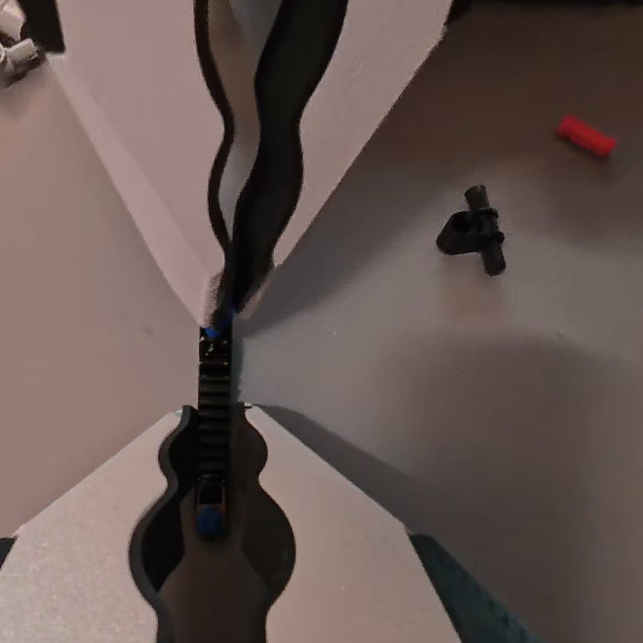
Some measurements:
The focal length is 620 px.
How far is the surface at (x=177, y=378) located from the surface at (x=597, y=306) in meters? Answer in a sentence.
The distance separating the surface at (x=177, y=378) and the surface at (x=597, y=306) is roughly 0.111m.
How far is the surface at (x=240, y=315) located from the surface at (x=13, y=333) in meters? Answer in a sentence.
The distance separating the surface at (x=240, y=315) and the surface at (x=13, y=333) is roughly 0.059m.
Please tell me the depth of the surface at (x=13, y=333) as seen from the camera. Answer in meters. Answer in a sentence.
The distance from the camera to the surface at (x=13, y=333) is 0.153m.
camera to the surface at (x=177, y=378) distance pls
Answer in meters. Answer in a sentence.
In this image, the depth of the surface at (x=177, y=378) is roughly 0.155m.
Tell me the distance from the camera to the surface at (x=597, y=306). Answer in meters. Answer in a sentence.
In camera coordinates, the surface at (x=597, y=306) has a depth of 0.182m.
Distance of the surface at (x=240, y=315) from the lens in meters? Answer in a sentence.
From where the picture was taken, the surface at (x=240, y=315) is about 0.165m away.
